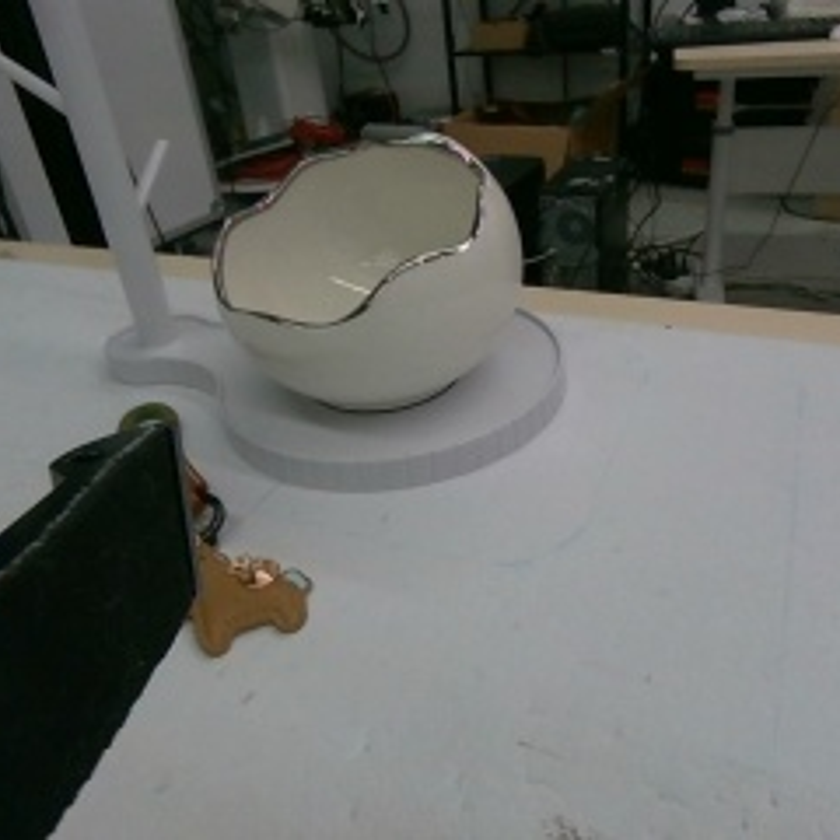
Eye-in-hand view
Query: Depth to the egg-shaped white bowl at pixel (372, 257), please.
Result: about 38.1 cm
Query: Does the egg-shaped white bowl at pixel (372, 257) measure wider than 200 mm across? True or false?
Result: false
